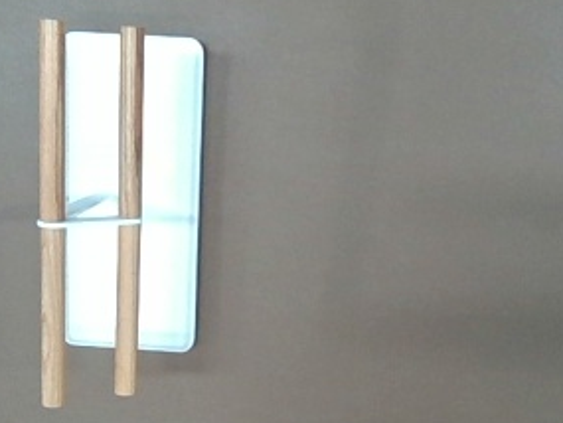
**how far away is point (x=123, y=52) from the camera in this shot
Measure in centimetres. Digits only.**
47.4

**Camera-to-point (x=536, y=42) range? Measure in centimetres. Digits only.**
56.5

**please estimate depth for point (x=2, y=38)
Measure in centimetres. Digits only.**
58.3

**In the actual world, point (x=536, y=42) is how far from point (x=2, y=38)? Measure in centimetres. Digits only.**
39.4

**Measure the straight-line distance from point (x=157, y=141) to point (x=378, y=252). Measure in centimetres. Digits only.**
18.7

